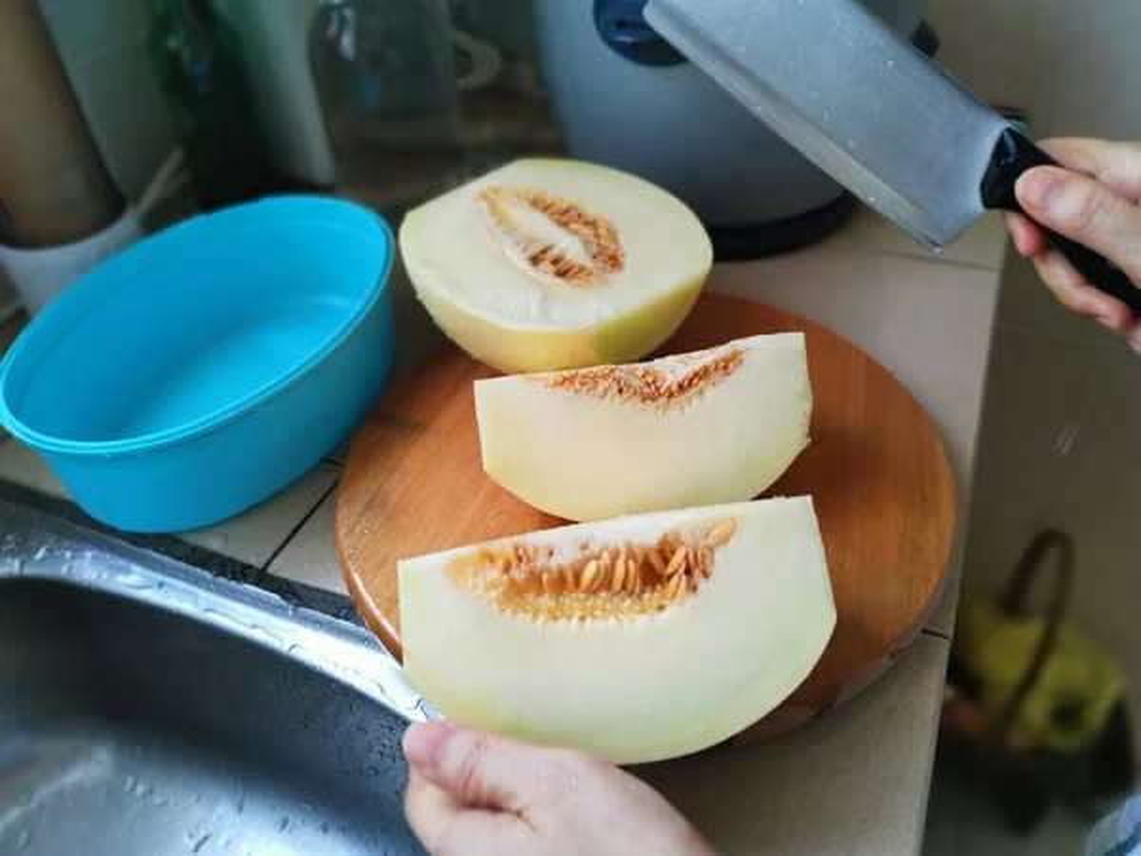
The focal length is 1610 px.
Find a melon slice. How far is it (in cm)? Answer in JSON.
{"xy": [622, 626], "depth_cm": 60.1}
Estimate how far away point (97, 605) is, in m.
0.758
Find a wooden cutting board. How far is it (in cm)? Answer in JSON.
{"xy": [839, 472], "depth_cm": 71.0}
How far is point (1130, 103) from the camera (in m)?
0.883
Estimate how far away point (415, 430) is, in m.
0.754
